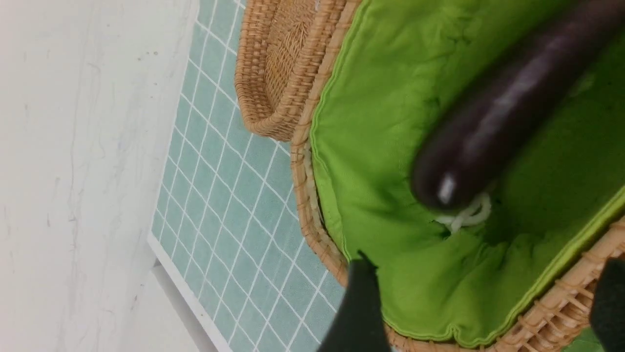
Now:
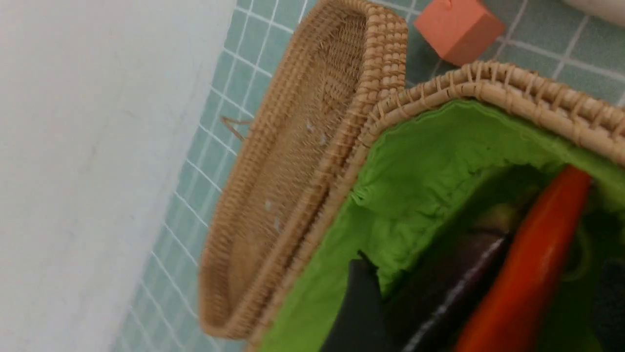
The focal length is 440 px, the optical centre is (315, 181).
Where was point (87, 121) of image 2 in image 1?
out of view
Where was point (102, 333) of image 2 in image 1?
[157, 182]
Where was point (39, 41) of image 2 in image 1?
out of view
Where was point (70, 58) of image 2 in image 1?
out of view
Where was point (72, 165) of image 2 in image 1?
out of view
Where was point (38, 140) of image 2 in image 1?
out of view
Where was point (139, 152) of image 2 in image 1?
out of view
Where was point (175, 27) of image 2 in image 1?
out of view
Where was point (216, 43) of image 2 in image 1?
out of view
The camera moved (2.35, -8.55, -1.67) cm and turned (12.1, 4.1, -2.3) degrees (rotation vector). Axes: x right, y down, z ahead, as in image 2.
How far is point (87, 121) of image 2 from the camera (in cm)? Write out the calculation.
Same point in image 1: out of view, so can't triangulate
Depth by eye: about 45.5 cm
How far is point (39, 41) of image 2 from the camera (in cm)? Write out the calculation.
Same point in image 1: out of view, so can't triangulate
Depth by eye: about 39.5 cm
